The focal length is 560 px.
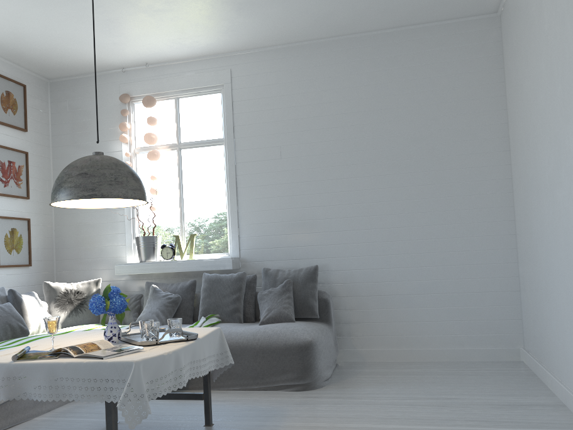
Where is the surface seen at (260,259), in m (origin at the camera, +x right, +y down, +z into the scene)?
(-0.31, 0.52, 6.52)

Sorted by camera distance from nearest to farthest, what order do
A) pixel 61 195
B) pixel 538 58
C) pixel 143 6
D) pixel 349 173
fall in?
pixel 61 195 < pixel 538 58 < pixel 143 6 < pixel 349 173

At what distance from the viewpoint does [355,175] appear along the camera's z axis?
633cm

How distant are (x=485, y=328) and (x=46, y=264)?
17.3ft

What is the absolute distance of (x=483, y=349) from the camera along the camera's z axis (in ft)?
19.3

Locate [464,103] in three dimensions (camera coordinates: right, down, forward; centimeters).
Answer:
(192, -120, 612)

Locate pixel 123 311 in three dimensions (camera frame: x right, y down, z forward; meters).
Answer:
(-1.01, 0.60, 3.41)

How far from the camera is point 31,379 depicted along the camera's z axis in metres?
2.81

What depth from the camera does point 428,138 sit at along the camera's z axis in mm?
6178

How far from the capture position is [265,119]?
21.7ft

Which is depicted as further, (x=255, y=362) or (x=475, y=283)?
(x=475, y=283)

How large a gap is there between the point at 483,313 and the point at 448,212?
113 centimetres

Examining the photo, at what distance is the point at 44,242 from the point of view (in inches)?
275

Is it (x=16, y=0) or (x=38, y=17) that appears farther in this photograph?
(x=38, y=17)

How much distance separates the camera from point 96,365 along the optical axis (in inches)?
108

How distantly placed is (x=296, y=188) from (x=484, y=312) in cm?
245

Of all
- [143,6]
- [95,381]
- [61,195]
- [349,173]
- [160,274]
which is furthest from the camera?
[160,274]

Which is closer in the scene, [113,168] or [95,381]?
[95,381]

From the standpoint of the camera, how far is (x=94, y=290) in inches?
257

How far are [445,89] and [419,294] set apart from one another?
2263 millimetres

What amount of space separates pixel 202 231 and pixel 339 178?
179 cm

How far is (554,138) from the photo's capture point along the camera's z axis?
4.10 meters

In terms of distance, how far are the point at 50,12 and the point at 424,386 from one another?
16.3ft
